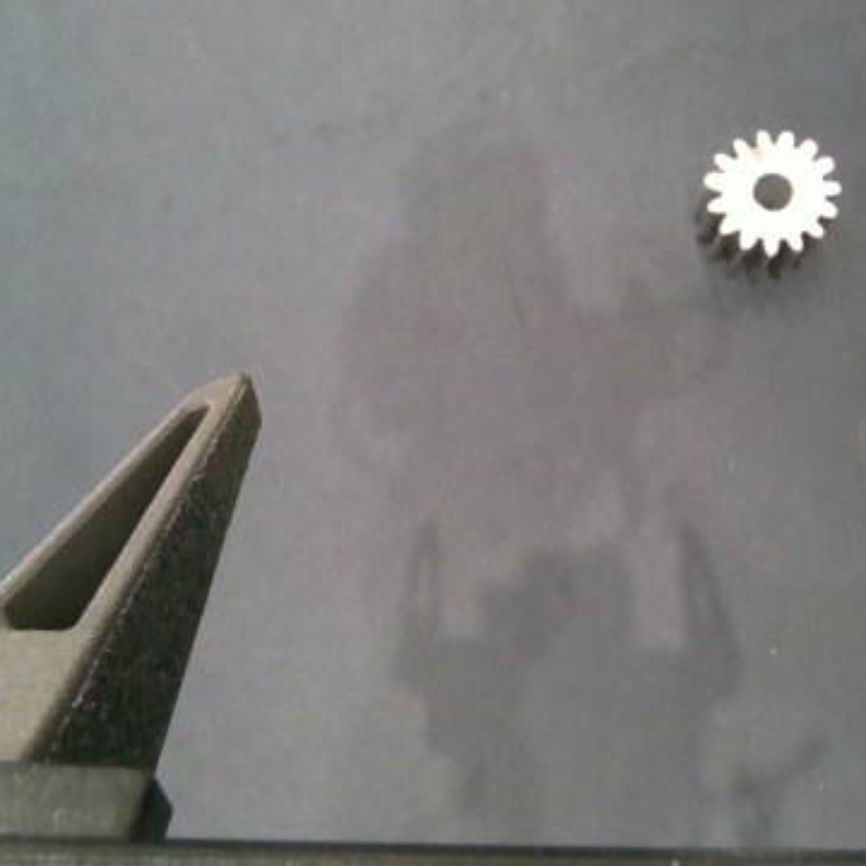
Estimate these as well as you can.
Width-wise, the smaller gear at pixel 766,212 comes in at 51 mm.
In this image, the depth of the smaller gear at pixel 766,212 is roughly 303 mm.
